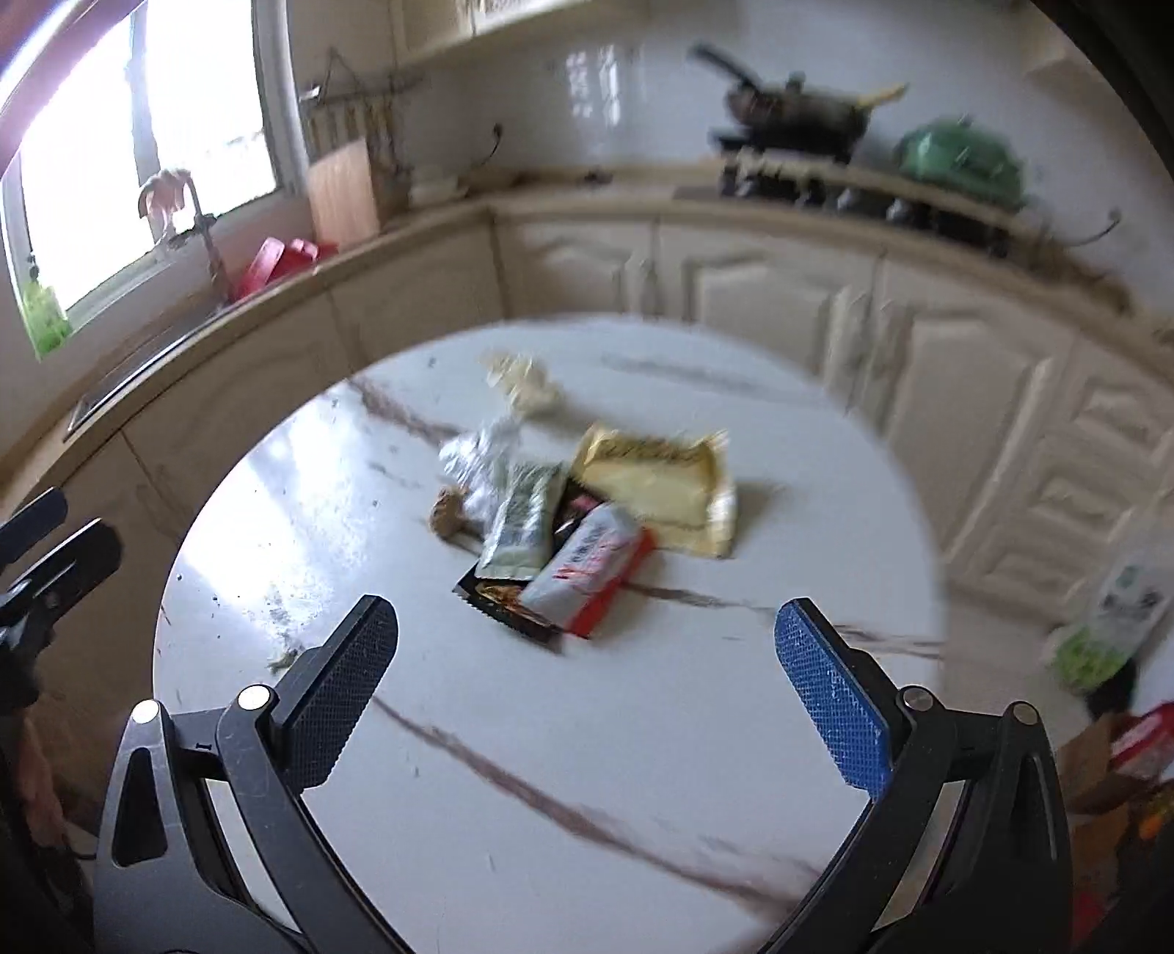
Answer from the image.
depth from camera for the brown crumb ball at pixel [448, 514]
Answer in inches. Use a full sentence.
The brown crumb ball at pixel [448, 514] has a depth from the camera of 10.5 in.
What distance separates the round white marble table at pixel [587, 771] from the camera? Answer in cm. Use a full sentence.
The round white marble table at pixel [587, 771] appears at a camera distance of 15.8 cm.
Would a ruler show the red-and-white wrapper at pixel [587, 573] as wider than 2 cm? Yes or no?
yes
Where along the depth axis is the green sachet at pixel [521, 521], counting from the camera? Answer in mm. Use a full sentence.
The green sachet at pixel [521, 521] appears at a camera distance of 247 mm.
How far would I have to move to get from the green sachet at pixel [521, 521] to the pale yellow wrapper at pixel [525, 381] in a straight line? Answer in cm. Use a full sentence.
The estimated distance from the pale yellow wrapper at pixel [525, 381] to the green sachet at pixel [521, 521] is 14.0 cm.
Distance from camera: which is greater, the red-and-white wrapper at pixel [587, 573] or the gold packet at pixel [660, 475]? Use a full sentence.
Ranking the red-and-white wrapper at pixel [587, 573] and the gold packet at pixel [660, 475] by depth, the farther comes out as the gold packet.
